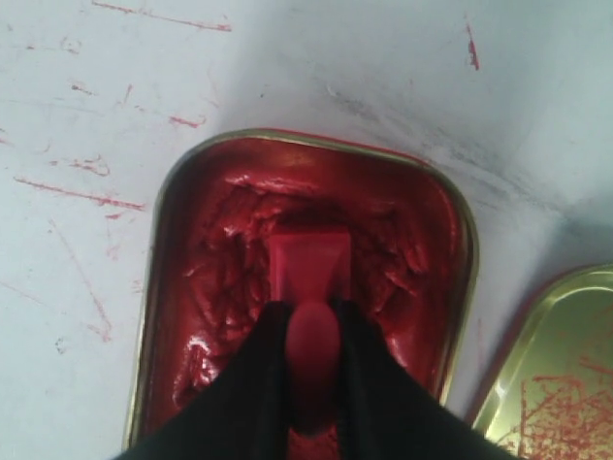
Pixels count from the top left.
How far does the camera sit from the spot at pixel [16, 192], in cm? 14.4 cm
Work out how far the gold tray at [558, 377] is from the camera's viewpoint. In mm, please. 150 mm
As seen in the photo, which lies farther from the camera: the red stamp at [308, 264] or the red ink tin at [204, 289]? The red ink tin
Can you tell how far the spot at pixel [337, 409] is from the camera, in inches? 3.9 in
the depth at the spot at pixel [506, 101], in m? 0.134 m
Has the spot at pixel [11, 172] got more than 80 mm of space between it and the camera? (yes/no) Yes
